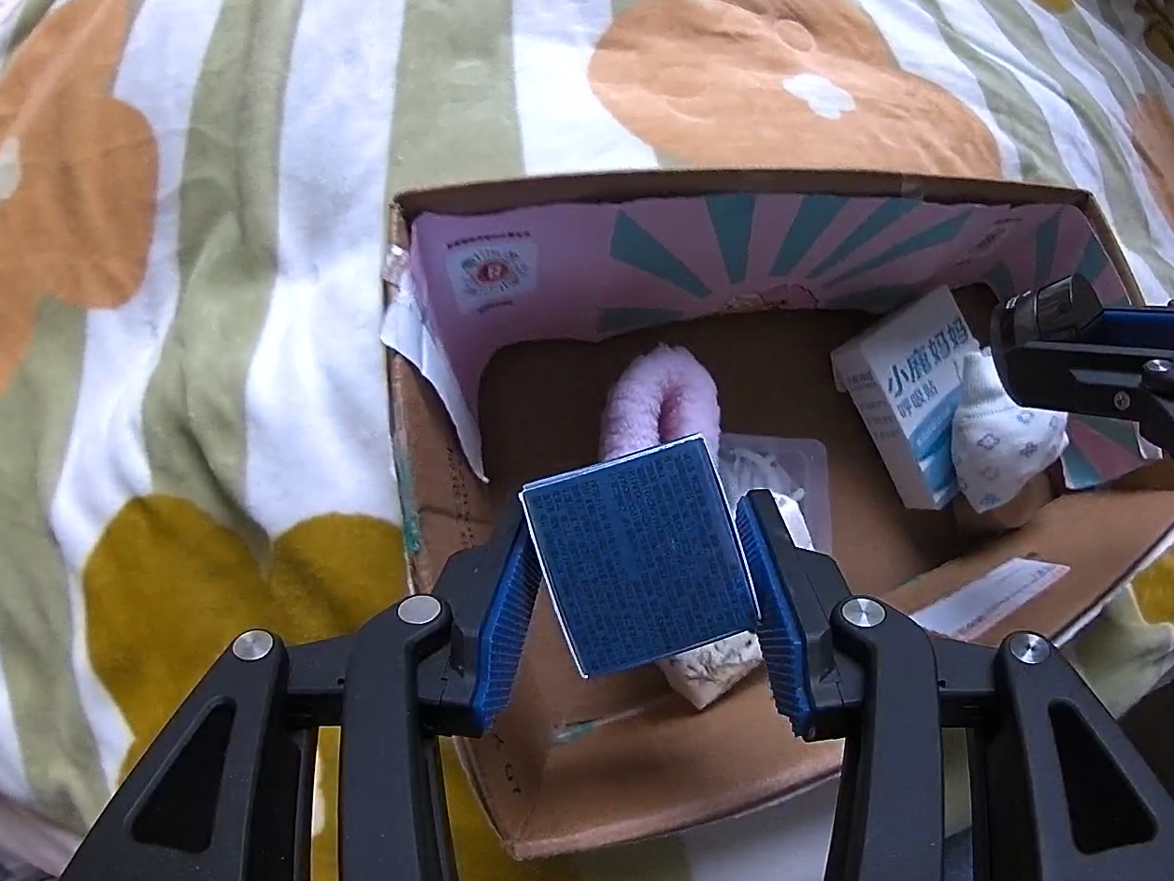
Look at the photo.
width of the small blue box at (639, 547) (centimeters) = 4
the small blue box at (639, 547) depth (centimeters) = 10
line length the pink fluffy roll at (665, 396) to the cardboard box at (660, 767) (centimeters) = 13
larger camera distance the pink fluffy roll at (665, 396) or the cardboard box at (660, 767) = pink fluffy roll
